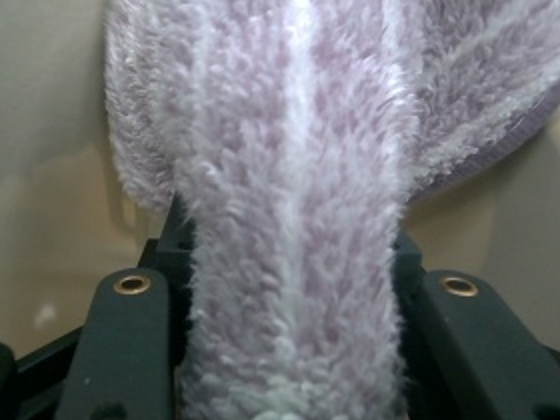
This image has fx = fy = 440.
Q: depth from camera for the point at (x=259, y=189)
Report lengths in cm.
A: 6.6 cm
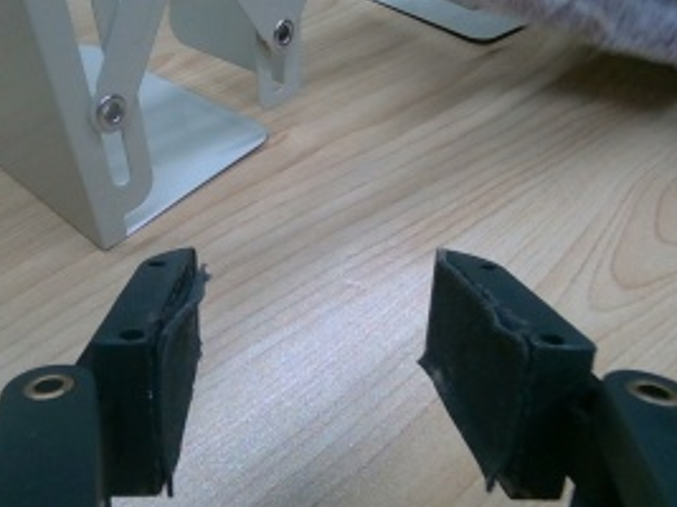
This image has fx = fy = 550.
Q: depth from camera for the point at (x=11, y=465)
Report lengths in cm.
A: 5.1 cm
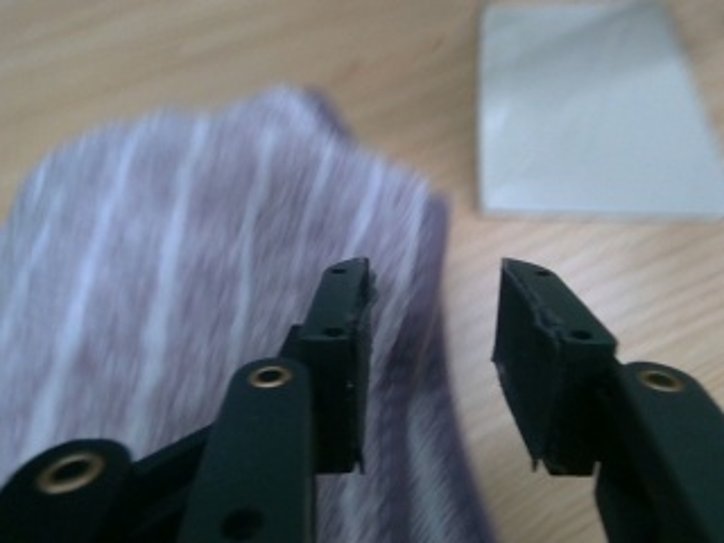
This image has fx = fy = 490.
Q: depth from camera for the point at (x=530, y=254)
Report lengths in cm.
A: 15.4 cm
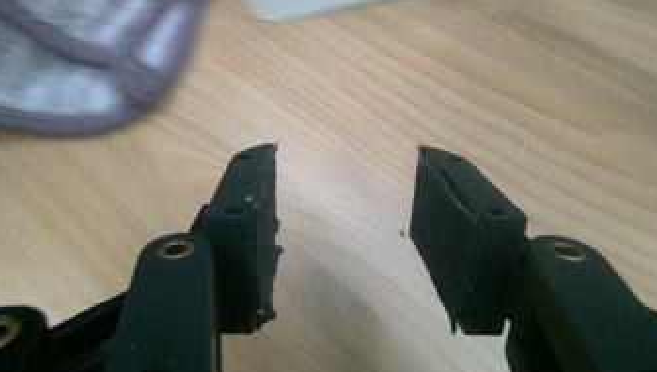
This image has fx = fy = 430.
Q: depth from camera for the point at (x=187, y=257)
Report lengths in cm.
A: 6.7 cm
